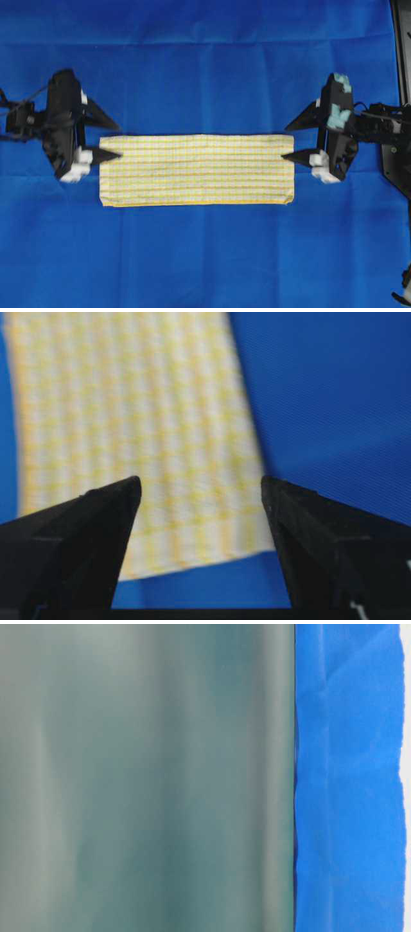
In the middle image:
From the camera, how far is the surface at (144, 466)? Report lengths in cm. The camera is 23.1 cm from the surface at (144, 466).
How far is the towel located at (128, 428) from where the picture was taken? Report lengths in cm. It's 23.7 cm away.
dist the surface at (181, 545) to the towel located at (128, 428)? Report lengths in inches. Just about 2.9 in.
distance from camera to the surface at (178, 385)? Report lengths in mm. Maybe 238 mm.
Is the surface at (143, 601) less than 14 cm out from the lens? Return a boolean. False
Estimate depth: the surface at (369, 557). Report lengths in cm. The depth is 8.2 cm.
